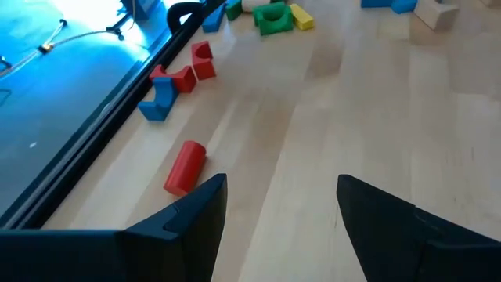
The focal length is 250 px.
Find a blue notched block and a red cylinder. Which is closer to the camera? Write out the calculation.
Blue notched block: pixel (155, 109), depth ≈ 34.3 cm
Red cylinder: pixel (189, 164), depth ≈ 28.0 cm
Comparison: 28.0 < 34.3
Closer to the camera: red cylinder
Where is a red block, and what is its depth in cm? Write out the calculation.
Position in the image: (200, 48)
Opposite edges: (193, 62), (211, 58)
Size in pixels = √((211 - 193)² + (62 - 58)²) = 18 px
Real size ≈ 2.9 cm
Distance from the camera = focal length · real size / size in pixels = 250 · 2.9 / 18 = 40.3 cm
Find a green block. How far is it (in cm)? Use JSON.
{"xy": [233, 12], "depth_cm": 50.1}
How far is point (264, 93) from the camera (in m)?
0.36
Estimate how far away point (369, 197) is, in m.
0.08
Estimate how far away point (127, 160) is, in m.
0.33
